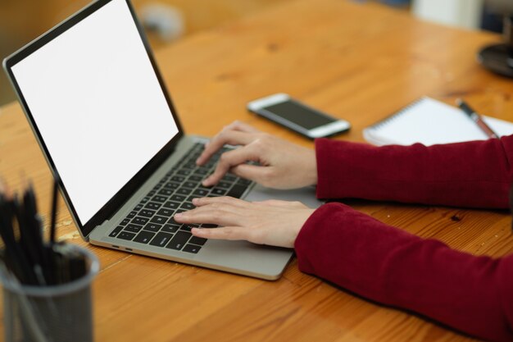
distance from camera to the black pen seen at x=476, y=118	137.4 centimetres
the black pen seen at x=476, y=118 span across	1.2 centimetres
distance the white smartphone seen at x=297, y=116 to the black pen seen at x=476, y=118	23.8 centimetres
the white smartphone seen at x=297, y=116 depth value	140.5 centimetres
